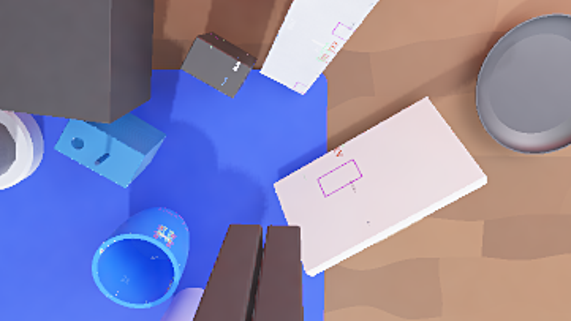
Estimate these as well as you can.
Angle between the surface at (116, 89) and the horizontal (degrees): 88 degrees
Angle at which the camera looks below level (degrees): 70 degrees
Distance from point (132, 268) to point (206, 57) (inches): 9.2 inches
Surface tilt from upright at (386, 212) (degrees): 39 degrees
